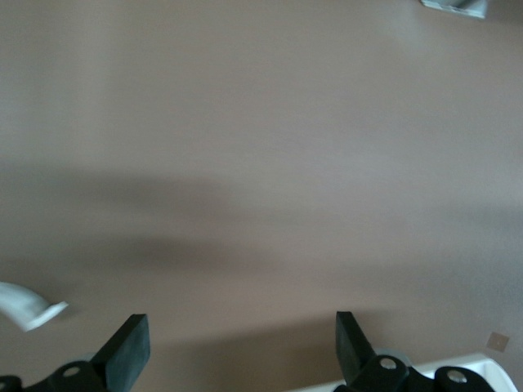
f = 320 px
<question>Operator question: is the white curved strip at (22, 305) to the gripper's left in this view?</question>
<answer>Yes</answer>
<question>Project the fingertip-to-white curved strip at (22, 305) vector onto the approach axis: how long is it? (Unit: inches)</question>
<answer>7.0</answer>
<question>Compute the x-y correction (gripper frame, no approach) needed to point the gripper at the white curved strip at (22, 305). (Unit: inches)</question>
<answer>10.2 left, 2.8 down</answer>
